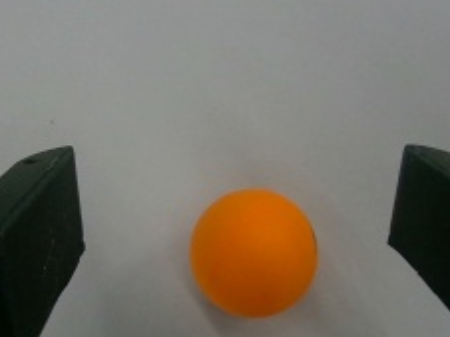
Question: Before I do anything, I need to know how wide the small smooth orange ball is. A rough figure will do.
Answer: 4 cm

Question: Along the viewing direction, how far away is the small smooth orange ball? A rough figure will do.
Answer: 12 cm

